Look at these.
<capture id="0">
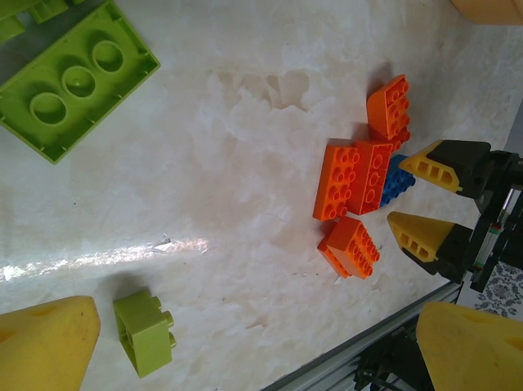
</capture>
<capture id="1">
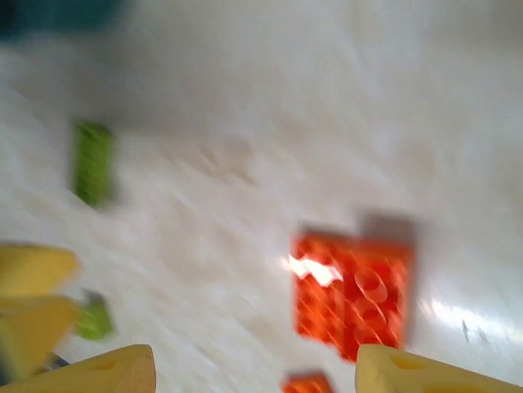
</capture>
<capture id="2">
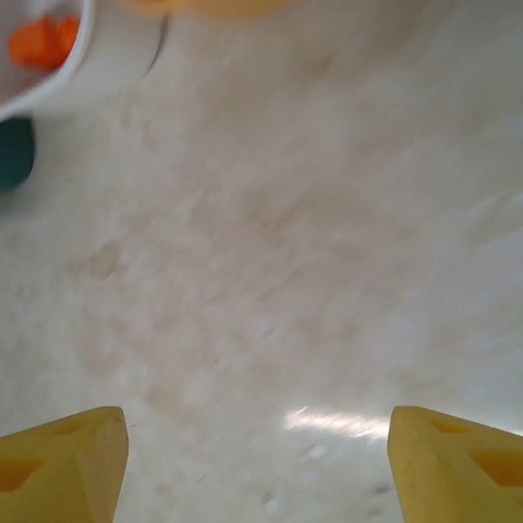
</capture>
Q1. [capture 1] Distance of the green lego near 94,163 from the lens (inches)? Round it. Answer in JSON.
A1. {"estimate_in": 12}

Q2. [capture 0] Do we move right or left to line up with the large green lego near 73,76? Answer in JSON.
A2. {"estimate": "left"}

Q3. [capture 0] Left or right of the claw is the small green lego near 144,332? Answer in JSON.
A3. {"estimate": "left"}

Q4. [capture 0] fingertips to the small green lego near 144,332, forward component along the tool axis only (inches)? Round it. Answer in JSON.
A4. {"estimate_in": 2}

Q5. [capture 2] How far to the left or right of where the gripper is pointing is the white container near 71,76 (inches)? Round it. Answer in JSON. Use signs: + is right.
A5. {"right_in": -4}

